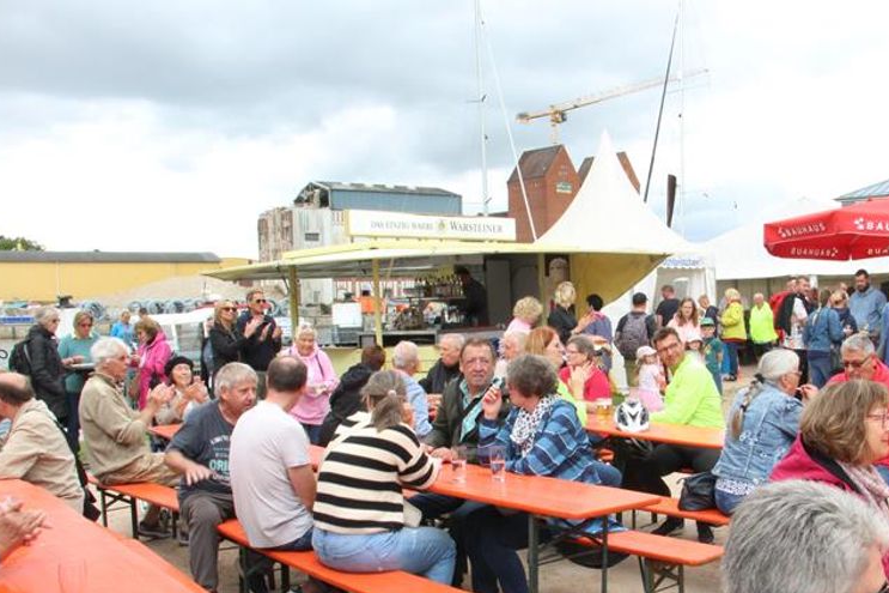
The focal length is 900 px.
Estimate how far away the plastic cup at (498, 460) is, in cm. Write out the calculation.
Edges: (497, 445), (497, 480)
True size: about 17.1 cm
Size in pixels = 480 - 445 = 35 px
Distance from the camera = focal length * true size / size in pixels = 900 * 17.1 / 35 = 439.7 cm
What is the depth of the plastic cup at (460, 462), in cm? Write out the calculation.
Edges: (459, 447), (458, 482)
True size: about 17.5 cm
Size in pixels = sqrt((459 - 458)^2 + (482 - 447)^2) = 35 px
Distance from the camera = focal length * true size / size in pixels = 900 * 17.5 / 35 = 450.0 cm
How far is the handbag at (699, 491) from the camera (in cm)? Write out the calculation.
Edges: (698, 473), (698, 511)
True size: about 20.6 cm
Size in pixels = 511 - 473 = 38 px
Distance from the camera = focal length * true size / size in pixels = 900 * 20.6 / 38 = 487.9 cm
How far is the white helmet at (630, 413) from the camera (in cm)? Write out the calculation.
Edges: (630, 398), (630, 432)
True size: about 22.5 cm
Size in pixels = 432 - 398 = 34 px
Distance from the camera = focal length * true size / size in pixels = 900 * 22.5 / 34 = 595.6 cm
